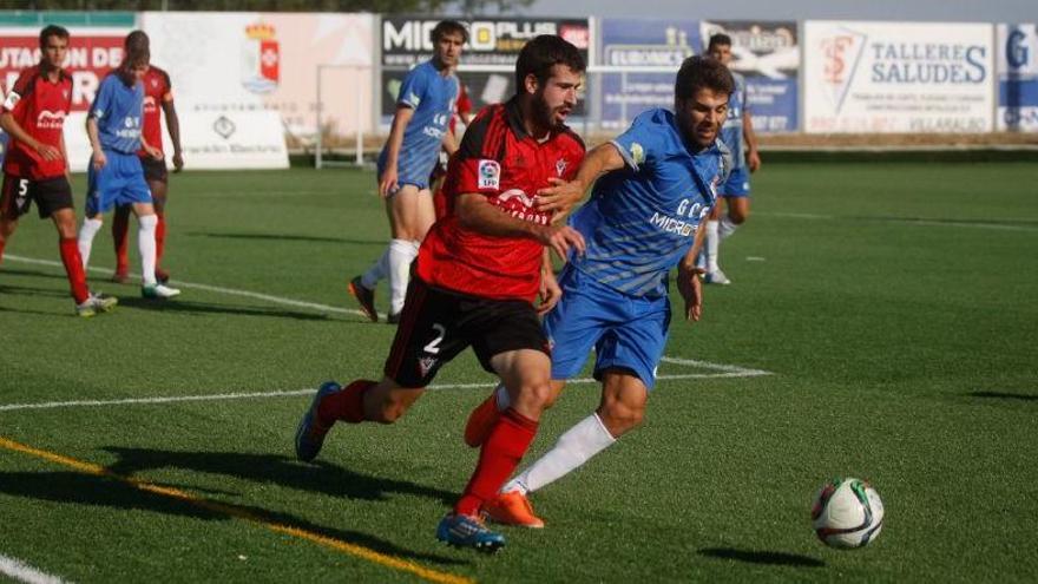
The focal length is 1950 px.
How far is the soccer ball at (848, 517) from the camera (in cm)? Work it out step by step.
Endpoints: (811, 513), (885, 513)
True span: about 26.1 cm
Span in pixels = 885 - 811 = 74 px
Distance = focal length * true span / span in pixels = 1950 * 26.1 / 74 = 687.8 cm
